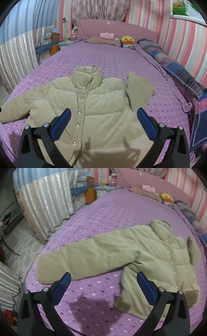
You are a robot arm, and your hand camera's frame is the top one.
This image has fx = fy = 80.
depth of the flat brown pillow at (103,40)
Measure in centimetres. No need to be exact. It's roughly 140 cm from the lens.
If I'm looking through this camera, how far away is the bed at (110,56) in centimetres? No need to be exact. I'd estimate 86 cm.
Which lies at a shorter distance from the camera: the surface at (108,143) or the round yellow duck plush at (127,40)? The surface at (108,143) is closer.
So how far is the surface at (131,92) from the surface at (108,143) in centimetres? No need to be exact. 24 cm or so.
